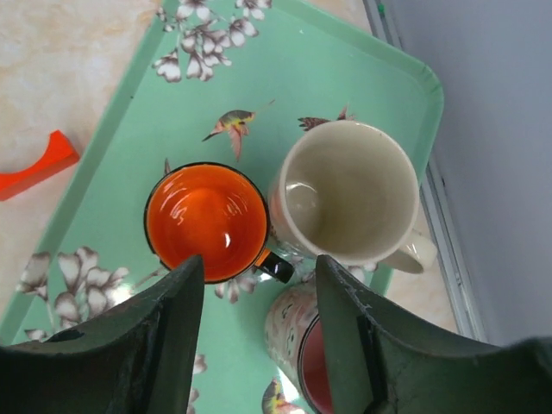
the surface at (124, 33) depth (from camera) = 0.363 m.
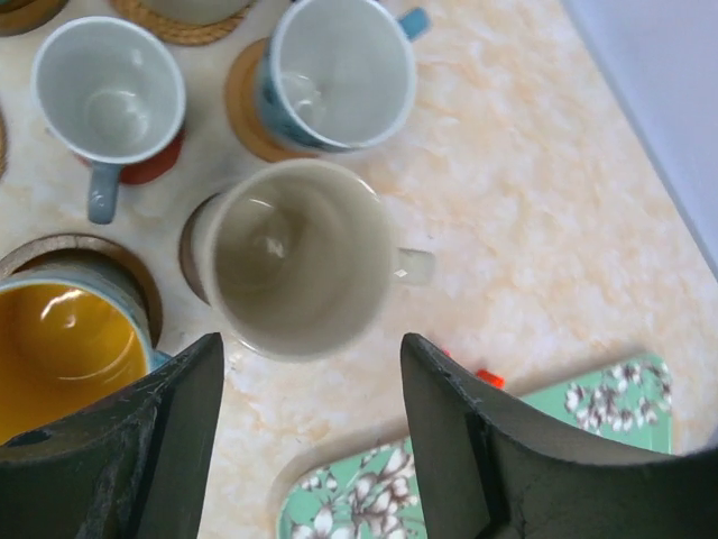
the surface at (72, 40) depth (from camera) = 0.221 m.
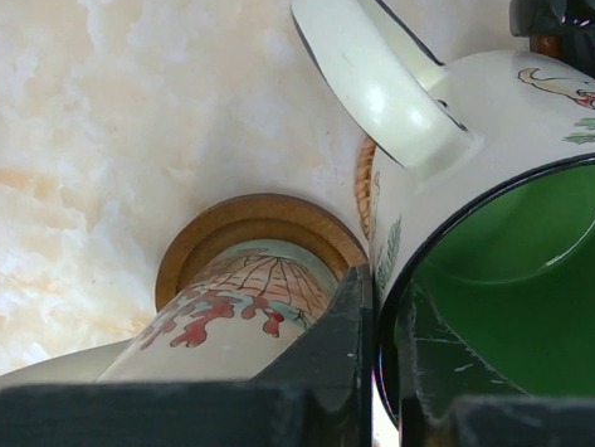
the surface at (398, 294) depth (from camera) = 0.111 m.
